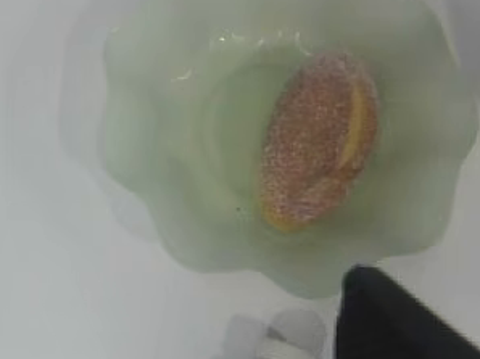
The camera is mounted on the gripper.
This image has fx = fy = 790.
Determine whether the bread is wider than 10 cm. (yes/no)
No.
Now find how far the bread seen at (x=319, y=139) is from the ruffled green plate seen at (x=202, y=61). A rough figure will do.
Around 11 cm.
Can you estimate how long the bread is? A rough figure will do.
I'd guess 11 cm.
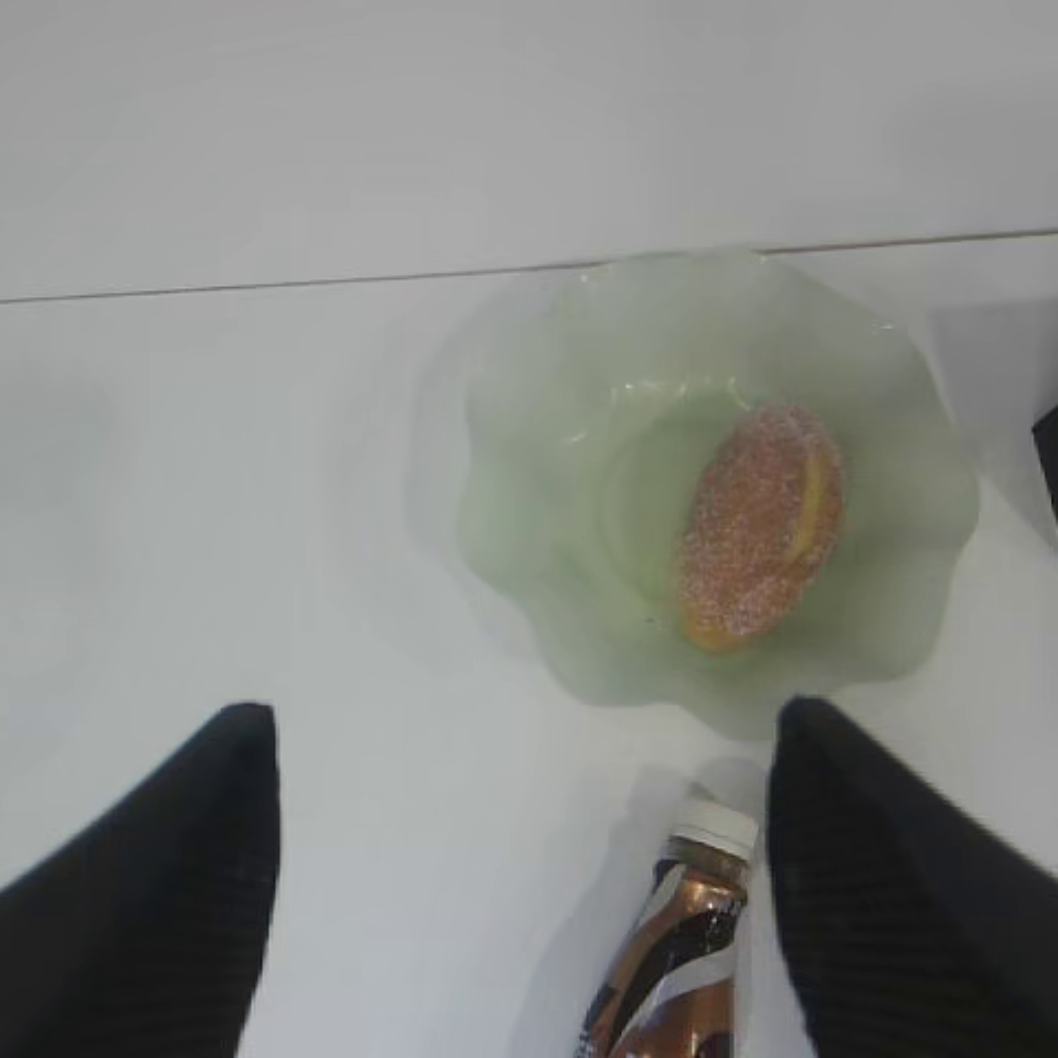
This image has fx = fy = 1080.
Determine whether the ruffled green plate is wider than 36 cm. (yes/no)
No.
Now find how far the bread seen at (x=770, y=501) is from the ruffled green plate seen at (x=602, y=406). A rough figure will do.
Around 11 cm.
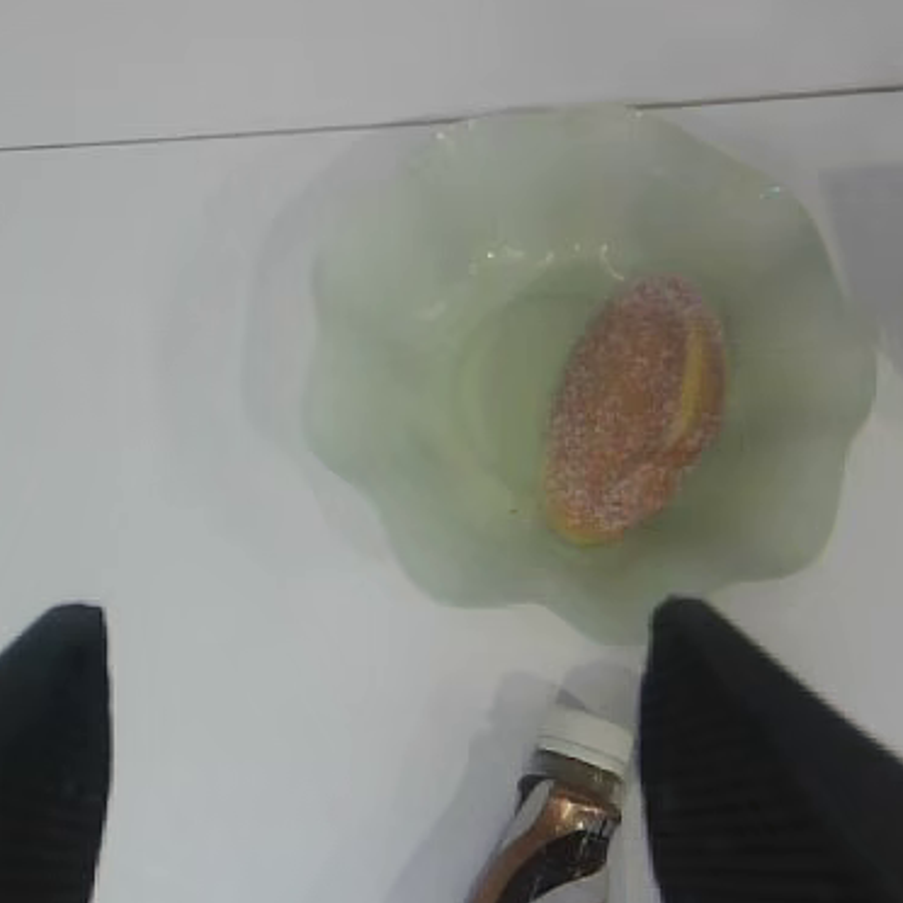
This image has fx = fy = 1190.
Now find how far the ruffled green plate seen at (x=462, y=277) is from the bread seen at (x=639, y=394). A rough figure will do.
Around 11 cm.
